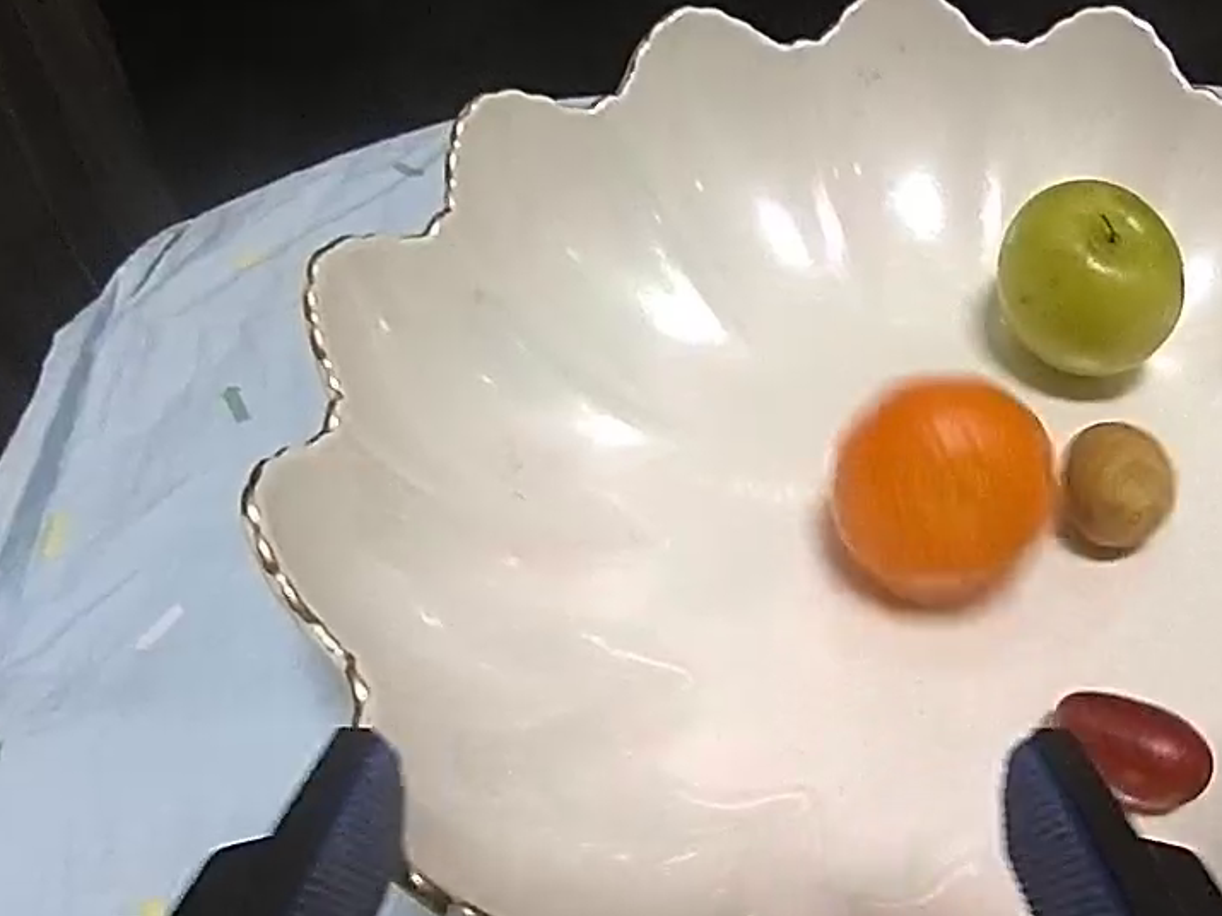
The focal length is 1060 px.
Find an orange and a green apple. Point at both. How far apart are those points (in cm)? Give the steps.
Orange: pixel (947, 470), depth ≈ 20.4 cm
Green apple: pixel (1089, 262), depth ≈ 22.8 cm
Difference across the image ≈ 6.3 cm
Depth difference = 22.8 − 20.4 = 2.4 cm
Total distance = √(difference across the image² + depth difference²) = √(6.3² + 2.4²) = 6.7 cm
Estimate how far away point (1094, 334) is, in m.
0.234
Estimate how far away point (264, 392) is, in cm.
27.2
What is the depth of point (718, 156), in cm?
26.6
